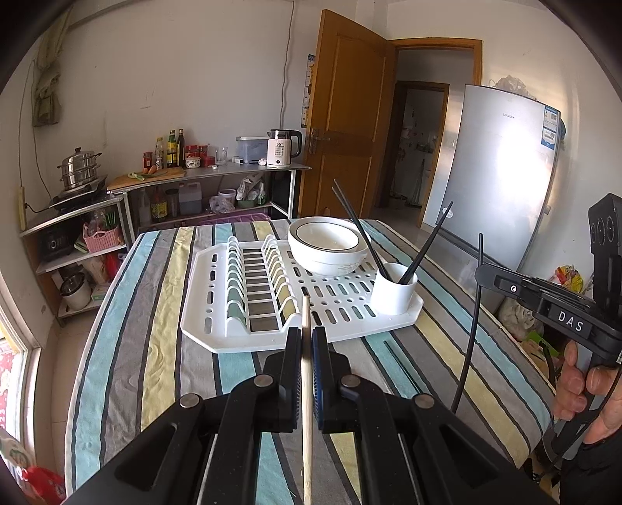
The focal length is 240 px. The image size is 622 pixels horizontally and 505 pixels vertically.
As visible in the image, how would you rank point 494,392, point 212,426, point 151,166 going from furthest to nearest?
point 151,166 → point 494,392 → point 212,426

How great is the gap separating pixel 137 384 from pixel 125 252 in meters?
1.203

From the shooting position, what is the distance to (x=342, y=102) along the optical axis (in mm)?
1360

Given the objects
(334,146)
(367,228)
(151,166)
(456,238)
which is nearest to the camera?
(367,228)

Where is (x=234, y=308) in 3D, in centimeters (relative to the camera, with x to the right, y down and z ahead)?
(-10.0, 5.0, 31.3)

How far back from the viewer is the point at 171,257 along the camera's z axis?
45.8 cm

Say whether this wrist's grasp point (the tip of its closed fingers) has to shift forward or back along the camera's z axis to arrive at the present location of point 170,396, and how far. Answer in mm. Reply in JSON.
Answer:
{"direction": "forward", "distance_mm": 87}

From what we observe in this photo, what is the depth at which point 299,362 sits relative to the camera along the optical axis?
9.4 centimetres

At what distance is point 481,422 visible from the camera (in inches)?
8.29

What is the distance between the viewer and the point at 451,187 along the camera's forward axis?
3.055ft

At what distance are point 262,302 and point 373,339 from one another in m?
0.181

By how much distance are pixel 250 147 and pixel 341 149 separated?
66.4cm

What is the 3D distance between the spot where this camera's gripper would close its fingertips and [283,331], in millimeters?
196

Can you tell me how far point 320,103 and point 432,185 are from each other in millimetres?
2006

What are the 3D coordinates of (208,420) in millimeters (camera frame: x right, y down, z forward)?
(-33, 49, 63)

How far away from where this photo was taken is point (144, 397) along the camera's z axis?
8.07 inches

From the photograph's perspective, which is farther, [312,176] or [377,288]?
[312,176]

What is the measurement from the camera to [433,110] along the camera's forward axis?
2.479 m

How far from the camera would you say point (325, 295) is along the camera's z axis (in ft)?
1.335

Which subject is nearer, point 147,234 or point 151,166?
point 147,234

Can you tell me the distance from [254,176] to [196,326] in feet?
4.526

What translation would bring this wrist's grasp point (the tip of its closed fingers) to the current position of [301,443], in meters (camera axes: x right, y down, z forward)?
(-0.007, 0.142, 0.070)

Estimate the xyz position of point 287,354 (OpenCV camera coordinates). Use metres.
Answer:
(-0.009, 0.035, 0.095)

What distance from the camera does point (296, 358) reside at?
3.71 inches

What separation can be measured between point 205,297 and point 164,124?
1.478 meters

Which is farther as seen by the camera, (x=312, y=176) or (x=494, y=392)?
(x=312, y=176)

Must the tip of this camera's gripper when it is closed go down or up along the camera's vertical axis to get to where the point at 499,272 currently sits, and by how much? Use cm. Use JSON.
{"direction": "up", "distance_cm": 3.4}
